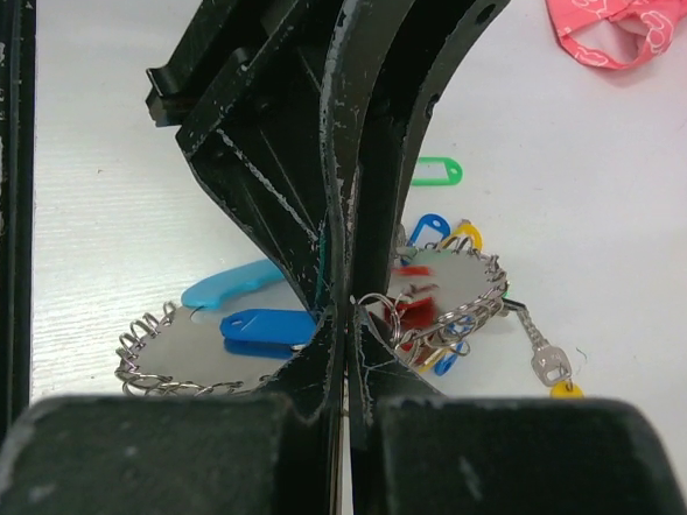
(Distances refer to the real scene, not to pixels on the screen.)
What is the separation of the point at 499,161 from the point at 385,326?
0.219 metres

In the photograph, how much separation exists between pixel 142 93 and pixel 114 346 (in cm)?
16.1

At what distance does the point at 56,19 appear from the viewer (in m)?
0.297

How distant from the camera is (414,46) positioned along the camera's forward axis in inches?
5.38

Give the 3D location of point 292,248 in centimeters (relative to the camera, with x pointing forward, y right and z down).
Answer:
(15.9, -1.8, -0.3)

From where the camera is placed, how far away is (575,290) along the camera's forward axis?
30.4 cm

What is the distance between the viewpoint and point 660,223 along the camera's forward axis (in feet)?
1.145

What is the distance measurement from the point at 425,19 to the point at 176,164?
0.189 metres

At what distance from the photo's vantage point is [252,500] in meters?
0.030

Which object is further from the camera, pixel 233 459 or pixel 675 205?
pixel 675 205

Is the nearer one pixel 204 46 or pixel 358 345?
pixel 358 345

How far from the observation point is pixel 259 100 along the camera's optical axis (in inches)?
5.29

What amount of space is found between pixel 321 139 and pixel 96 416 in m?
0.098

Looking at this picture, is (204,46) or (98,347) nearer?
(204,46)

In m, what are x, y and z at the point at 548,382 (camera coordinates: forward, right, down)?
(0.271, 0.124, 0.076)

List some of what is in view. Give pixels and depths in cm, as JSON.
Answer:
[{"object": "green tag", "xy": [433, 170], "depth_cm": 31.6}]

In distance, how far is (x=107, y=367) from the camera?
0.222m

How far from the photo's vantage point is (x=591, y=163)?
35.8 cm
